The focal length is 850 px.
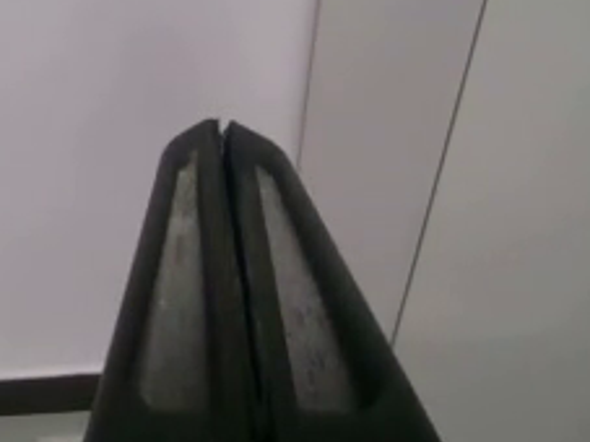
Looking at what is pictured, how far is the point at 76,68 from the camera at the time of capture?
62.8 cm

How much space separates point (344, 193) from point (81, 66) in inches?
8.63

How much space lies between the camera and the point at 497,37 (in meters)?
0.401

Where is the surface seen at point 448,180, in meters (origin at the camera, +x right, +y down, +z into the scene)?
(0.076, -0.021, 0.457)

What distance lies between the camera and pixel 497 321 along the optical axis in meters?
0.560

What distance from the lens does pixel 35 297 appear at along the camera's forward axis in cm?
77.4

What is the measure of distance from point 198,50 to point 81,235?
20.7 cm

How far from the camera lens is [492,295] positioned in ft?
1.772

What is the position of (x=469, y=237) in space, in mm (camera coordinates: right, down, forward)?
(93, 9, 496)

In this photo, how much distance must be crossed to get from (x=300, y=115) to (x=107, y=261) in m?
0.222

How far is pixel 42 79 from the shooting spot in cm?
62.7

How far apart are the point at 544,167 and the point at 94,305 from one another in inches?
18.62

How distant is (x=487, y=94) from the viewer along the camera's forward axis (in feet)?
1.388

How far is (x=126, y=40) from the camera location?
2.048 feet

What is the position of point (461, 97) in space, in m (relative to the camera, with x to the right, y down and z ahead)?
(0.076, -0.059, 0.420)

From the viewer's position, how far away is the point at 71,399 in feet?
2.849
